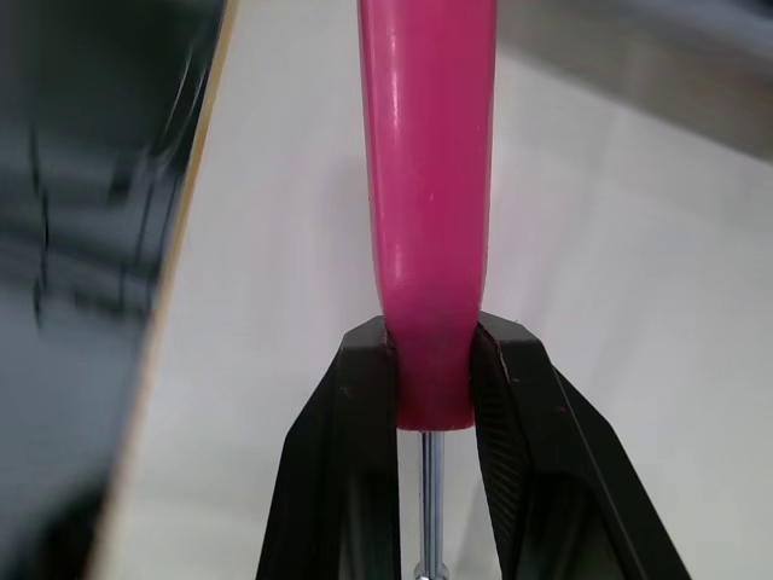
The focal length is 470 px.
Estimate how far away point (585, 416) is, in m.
0.066
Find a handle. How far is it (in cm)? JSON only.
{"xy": [428, 181], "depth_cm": 7.6}
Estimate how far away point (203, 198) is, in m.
0.125
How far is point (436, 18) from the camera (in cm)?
7.2
